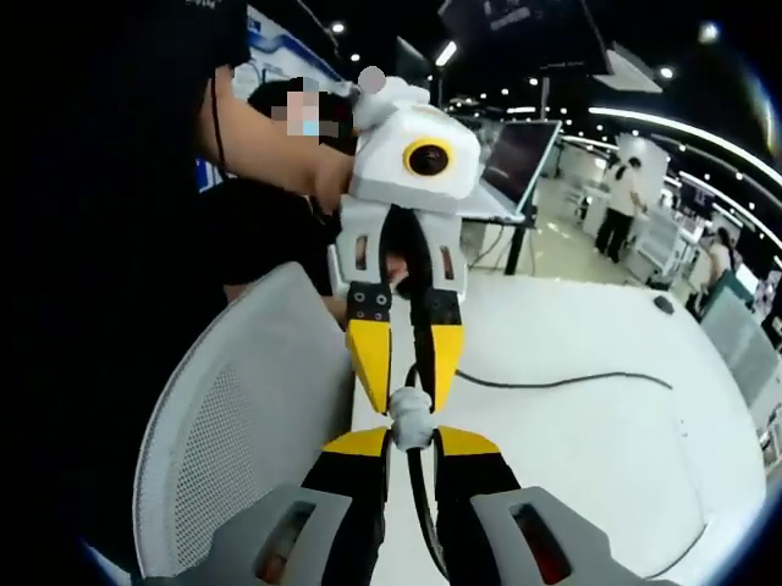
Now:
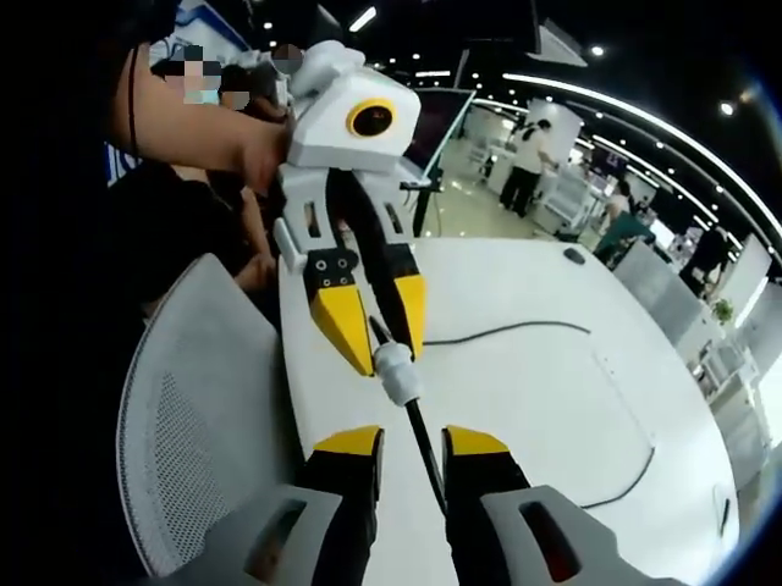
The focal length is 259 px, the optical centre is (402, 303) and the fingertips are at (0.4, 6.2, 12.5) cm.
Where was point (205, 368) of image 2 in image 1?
[271, 366]
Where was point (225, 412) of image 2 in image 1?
[281, 411]
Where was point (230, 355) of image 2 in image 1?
[299, 361]
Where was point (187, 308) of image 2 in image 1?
[260, 310]
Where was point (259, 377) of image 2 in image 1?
[326, 388]
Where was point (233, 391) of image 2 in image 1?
[295, 394]
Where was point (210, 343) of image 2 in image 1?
[281, 346]
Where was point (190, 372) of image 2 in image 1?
[253, 367]
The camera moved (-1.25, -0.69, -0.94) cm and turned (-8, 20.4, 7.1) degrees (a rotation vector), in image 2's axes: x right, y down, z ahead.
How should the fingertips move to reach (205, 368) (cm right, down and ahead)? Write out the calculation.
In image 1: (271, 366)
Lens distortion: too large to triangulate
Estimated depth ≈ 20.2 cm
Right of the camera ≈ -20.1 cm
Down from the camera ≈ 6.6 cm
From the fingertips = (right, down, depth) − fingertips = (-20.1, 6.6, 20.2) − (0.4, 6.2, 12.5) = (-20.5, 0.4, 7.7) cm
Between the fingers? no
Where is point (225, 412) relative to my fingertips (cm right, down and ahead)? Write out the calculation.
In image 1: (281, 411)
Lens distortion: too large to triangulate
Estimated depth ≈ 20.3 cm
Right of the camera ≈ -18.2 cm
Down from the camera ≈ 11.2 cm
From the fingertips = (right, down, depth) − fingertips = (-18.2, 11.2, 20.3) − (0.4, 6.2, 12.5) = (-18.6, 5.0, 7.8) cm
Between the fingers? no
